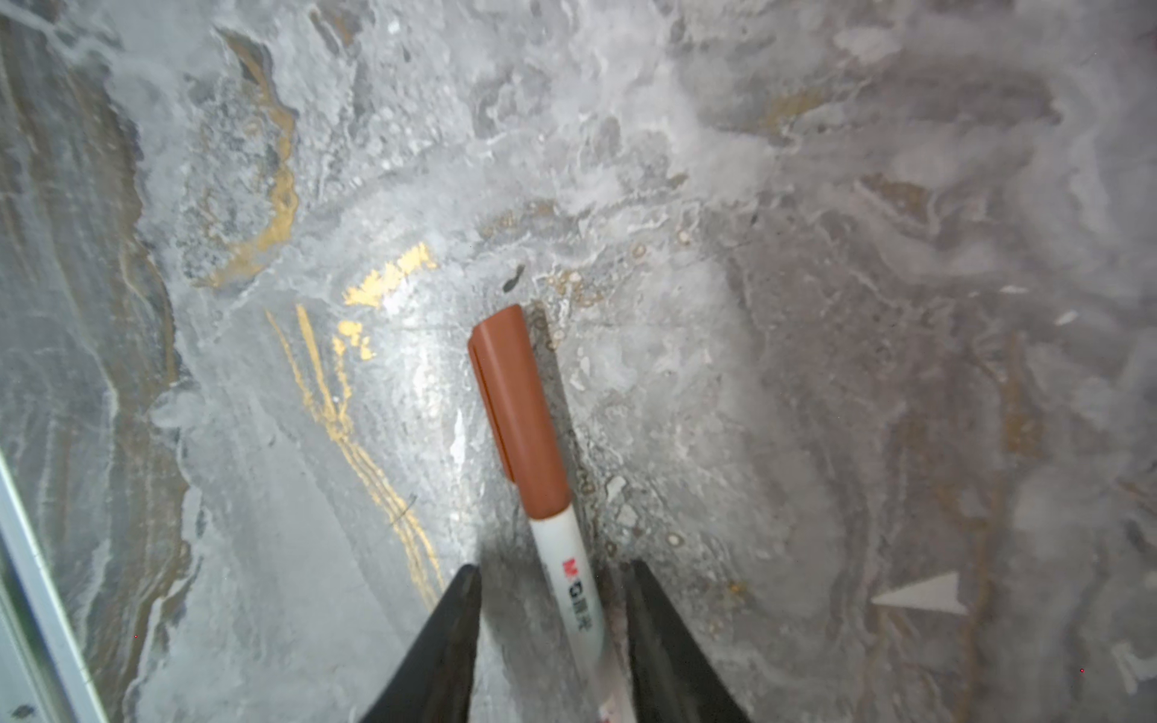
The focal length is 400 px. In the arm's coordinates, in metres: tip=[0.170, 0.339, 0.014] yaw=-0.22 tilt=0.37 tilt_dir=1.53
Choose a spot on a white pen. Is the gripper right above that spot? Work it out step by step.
White pen: at (574, 600)
Where the gripper would land: (558, 586)
Error right in the image ≈ 0.003 m
Error up in the image ≈ 0.003 m
Image right, in the arm's axes = (cos(yaw), sin(yaw)) = (cos(-0.22), sin(-0.22)) = (0.976, -0.218)
Image up, in the arm's axes = (-sin(yaw), cos(yaw)) = (0.218, 0.976)
Move = error right × image right + error up × image up = 0.003 × (0.976, -0.218) + 0.003 × (0.218, 0.976) = (0.004, 0.002) m
New position = tip + move = (0.170, 0.339) + (0.004, 0.002) = (0.174, 0.341) m
Length of the move = √(0.004² + 0.002²) = 0.004 m
Lined up (within 0.02 m)? 0.004 < 0.02, so yes
